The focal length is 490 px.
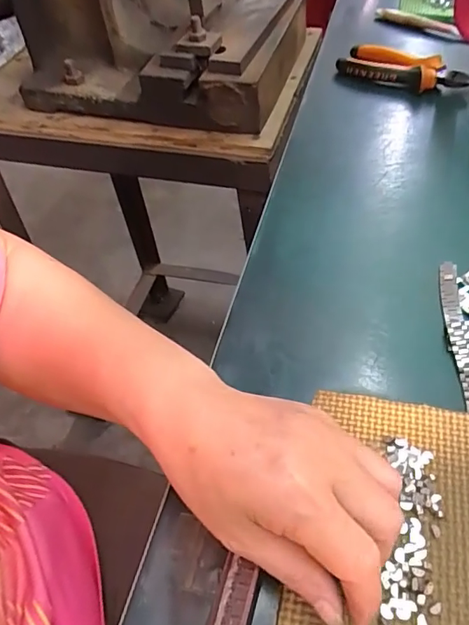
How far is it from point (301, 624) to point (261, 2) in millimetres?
620

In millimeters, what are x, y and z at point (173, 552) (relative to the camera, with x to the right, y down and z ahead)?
(-33, 130, 274)

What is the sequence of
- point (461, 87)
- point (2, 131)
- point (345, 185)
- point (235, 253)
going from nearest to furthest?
point (345, 185) < point (461, 87) < point (2, 131) < point (235, 253)

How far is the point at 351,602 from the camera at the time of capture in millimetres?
214

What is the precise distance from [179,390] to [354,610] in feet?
0.424

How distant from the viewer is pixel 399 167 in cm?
46.2

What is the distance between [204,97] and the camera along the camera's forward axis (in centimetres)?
50.2

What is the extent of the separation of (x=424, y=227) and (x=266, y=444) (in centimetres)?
27.8

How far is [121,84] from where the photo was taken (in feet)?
1.833

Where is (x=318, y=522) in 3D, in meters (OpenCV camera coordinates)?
(0.036, 0.089, 0.208)

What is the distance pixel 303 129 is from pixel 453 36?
0.983 ft

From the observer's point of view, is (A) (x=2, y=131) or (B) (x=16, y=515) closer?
(B) (x=16, y=515)

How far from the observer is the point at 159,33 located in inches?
22.30

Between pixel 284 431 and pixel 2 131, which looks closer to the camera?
pixel 284 431

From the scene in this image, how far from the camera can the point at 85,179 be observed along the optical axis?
5.325ft

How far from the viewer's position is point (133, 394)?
262 mm

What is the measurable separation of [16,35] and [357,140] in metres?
2.009

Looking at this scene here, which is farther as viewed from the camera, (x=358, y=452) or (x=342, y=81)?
(x=342, y=81)

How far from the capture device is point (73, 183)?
1.655m

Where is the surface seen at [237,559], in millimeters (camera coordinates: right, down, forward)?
(2, 126, 254)

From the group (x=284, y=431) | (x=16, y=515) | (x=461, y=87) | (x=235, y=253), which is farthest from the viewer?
(x=235, y=253)

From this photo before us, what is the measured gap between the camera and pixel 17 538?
344mm

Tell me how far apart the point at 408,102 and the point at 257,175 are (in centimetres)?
19.2
